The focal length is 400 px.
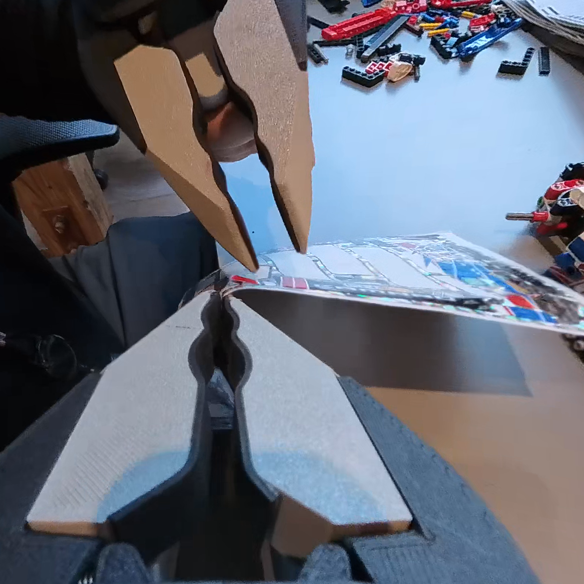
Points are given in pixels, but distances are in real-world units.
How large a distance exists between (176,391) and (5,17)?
356mm

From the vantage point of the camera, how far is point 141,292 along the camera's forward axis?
38.6 centimetres

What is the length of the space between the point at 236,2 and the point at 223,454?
206 mm

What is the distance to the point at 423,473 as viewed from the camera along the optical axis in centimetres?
7.5

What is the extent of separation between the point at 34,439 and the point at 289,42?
16.0cm

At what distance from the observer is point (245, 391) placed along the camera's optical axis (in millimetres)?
90

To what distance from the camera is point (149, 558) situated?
6.3 cm

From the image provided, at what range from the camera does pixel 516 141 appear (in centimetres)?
39.4

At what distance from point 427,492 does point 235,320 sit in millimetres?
67

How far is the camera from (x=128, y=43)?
0.166 metres

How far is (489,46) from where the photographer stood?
1.642 ft

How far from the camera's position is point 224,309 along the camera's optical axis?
0.416 ft

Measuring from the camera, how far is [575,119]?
0.412m

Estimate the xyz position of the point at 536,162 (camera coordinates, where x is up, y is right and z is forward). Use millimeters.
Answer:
(98, 188, 376)

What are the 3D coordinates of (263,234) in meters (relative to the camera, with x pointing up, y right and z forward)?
(0.043, -0.025, 0.323)

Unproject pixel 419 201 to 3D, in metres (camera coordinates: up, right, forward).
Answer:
(0.067, 0.094, 0.346)
